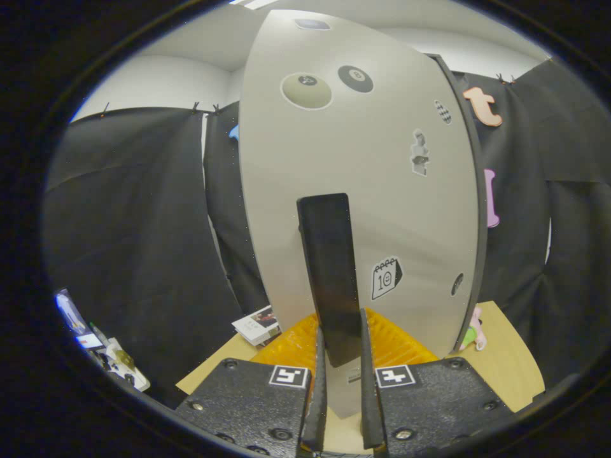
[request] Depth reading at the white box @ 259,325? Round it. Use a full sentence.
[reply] The white box @ 259,325 has a depth from the camera of 71 cm.
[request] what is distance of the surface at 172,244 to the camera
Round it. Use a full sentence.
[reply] The surface at 172,244 sits 94 cm from the camera.
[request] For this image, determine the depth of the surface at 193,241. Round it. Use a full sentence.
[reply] Measured from the camera, the surface at 193,241 is 102 cm away.
